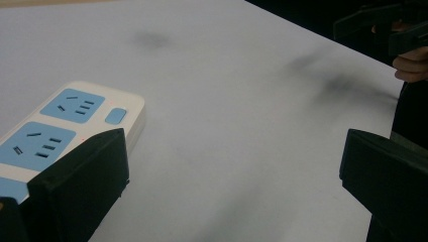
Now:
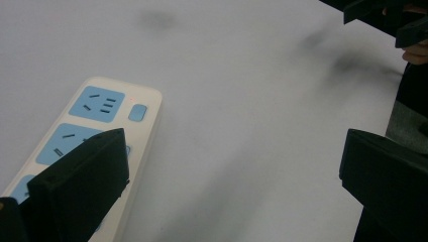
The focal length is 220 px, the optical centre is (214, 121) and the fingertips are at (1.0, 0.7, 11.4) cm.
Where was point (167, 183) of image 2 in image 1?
[142, 194]
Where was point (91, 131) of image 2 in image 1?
[60, 131]
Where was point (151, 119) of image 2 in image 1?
[130, 122]
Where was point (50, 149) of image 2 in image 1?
[9, 147]
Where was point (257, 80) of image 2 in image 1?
[247, 95]
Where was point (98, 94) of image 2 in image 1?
[76, 96]
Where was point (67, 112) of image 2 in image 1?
[38, 111]
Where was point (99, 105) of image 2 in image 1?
[75, 106]
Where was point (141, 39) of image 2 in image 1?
[133, 55]
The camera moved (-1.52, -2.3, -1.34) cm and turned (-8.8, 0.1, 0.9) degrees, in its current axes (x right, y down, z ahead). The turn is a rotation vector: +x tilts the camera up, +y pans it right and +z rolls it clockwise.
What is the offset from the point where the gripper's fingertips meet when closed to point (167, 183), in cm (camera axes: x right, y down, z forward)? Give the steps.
In image 1: (142, 194)
Lens distortion: small
With the camera's turn undone = (142, 194) rotated by (8.8, -0.1, -0.9) degrees = (145, 159)
Parallax in y = 159 − 183 = -24 px
Pixels from centre = 159 − 121 = 38 px
Depth = (focal length × move down − pixels from centre × move ahead) ÷ parallax = (220 × (-2.3) − 38 × (-1.34)) ÷ (-24) = (-506 − (-50.92)) ÷ (-24) = -455.08 ÷ (-24) = 19.0 cm
Right of the camera = (x − centre x) × depth ÷ focal length = (167 − 214) × 19.0 ÷ 220 = -4.1 cm
Down from the camera = (y − centre y) × depth ÷ focal length = (183 − 121) × 19.0 ÷ 220 = 5.4 cm
From the fingertips = (right, down, depth) − fingertips = (-4.1, 5.4, 19.0) − (1.0, 0.7, 11.4) = (-5.1, 4.7, 7.6) cm
Between the fingers? no
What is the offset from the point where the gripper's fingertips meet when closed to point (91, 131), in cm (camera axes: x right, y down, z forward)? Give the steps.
In image 1: (60, 131)
Lens distortion: small
With the camera's turn undone = (60, 131) rotated by (8.8, -0.1, -0.9) degrees = (59, 100)
Parallax in x = 59 − 91 = -32 px
Pixels from centre = 59 − 214 = -155 px
Depth = (focal length × move right − pixels from centre × move ahead) ÷ parallax = (220 × (-1.52) − (-155) × (-1.34)) ÷ (-32) = (-334.4 − 207.7) ÷ (-32) = -542.1 ÷ (-32) = 16.9 cm
Right of the camera = (x − centre x) × depth ÷ focal length = (91 − 214) × 16.9 ÷ 220 = -9.4 cm
Down from the camera = (y − centre y) × depth ÷ focal length = (131 − 121) × 16.9 ÷ 220 = 0.8 cm
From the fingertips = (right, down, depth) − fingertips = (-9.4, 0.8, 16.9) − (1.0, 0.7, 11.4) = (-10.4, 0.1, 5.5) cm
Between the fingers? no
